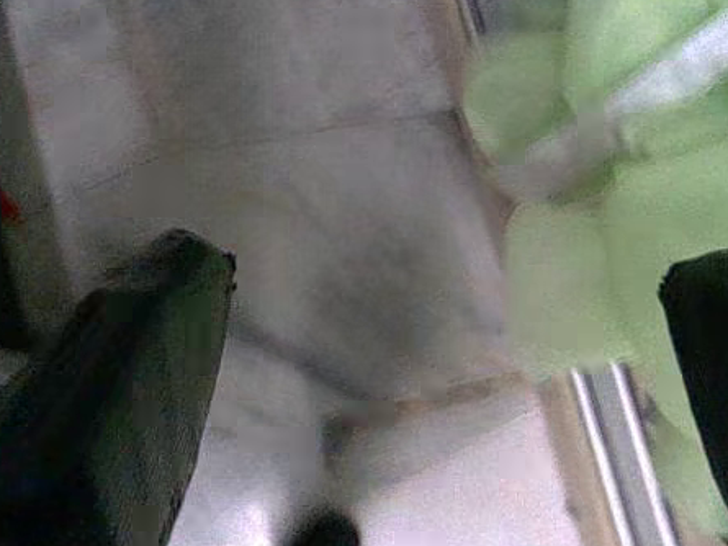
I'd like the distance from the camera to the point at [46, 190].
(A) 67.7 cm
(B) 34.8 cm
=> A
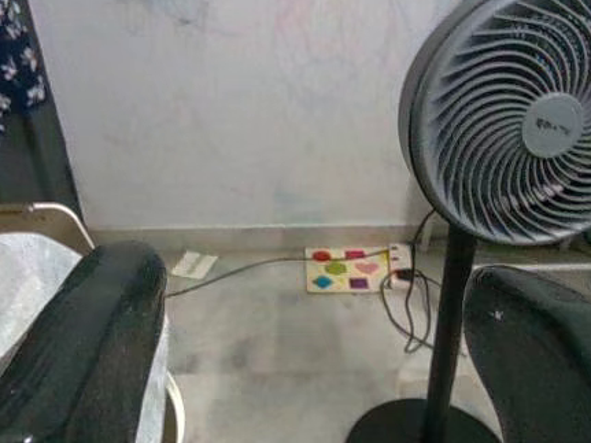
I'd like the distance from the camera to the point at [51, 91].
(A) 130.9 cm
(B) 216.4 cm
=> A
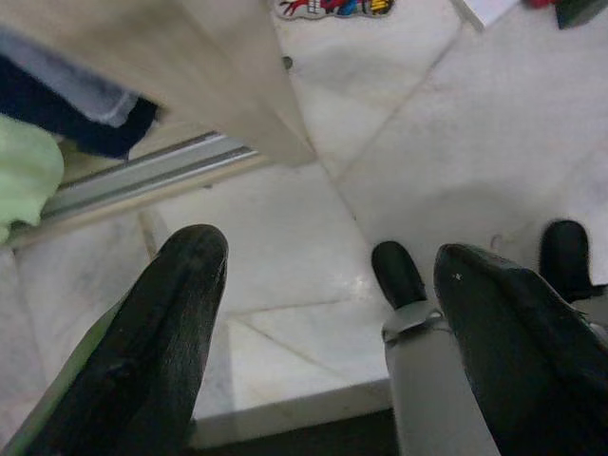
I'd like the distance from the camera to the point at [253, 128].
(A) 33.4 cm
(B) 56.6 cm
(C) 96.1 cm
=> A
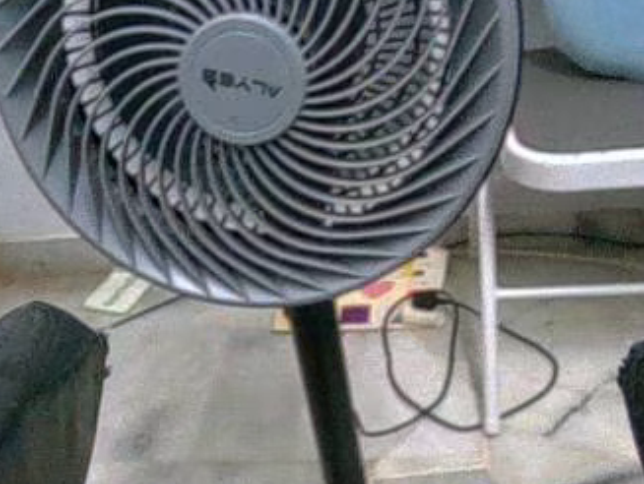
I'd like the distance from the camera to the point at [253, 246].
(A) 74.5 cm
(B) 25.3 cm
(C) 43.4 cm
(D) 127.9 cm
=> C
